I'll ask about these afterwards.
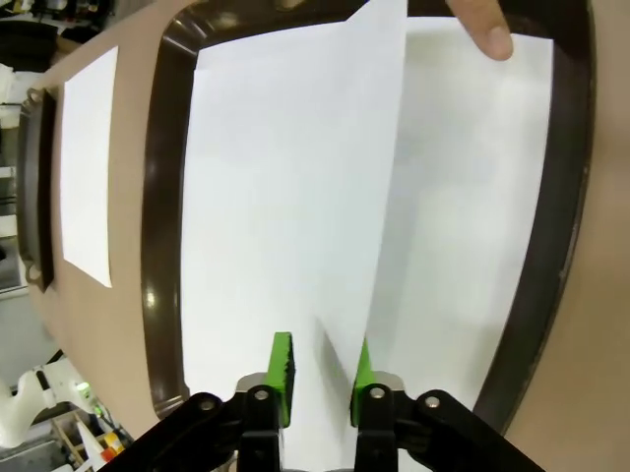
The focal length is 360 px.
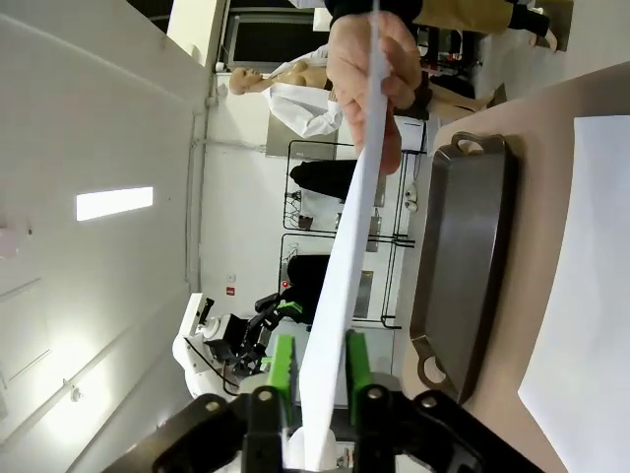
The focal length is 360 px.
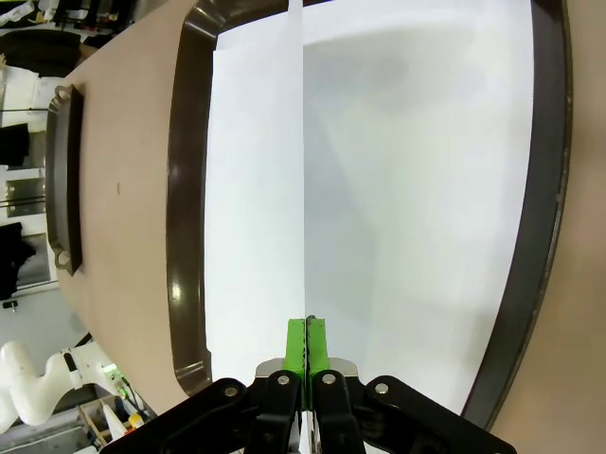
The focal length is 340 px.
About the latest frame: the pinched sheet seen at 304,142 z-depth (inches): 9
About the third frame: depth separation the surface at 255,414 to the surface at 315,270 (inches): 5
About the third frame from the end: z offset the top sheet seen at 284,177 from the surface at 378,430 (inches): 5
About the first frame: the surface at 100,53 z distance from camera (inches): 14
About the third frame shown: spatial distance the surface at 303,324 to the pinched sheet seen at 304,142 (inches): 5
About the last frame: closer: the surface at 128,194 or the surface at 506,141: surface at 506,141
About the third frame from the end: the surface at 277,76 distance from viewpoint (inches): 8
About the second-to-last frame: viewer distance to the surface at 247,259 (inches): 177
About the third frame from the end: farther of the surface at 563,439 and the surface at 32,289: surface at 32,289
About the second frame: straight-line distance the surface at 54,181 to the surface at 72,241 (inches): 18
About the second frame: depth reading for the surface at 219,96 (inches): 165
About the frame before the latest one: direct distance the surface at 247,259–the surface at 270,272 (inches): 14
